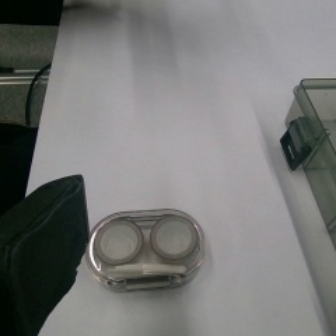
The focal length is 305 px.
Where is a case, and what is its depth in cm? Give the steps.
Pixel: (147, 248)
Edge pixels: (142, 210), (147, 288)
Apparent span = sqrt((147 - 142)^2 + (288 - 210)^2) = 78 px
Real span ≈ 4.2 cm
Depth = focal length * real span / apparent span = 305 * 4.2 / 78 = 16.4 cm
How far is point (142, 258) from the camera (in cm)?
16.2
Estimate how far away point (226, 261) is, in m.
0.179
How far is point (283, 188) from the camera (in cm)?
21.0
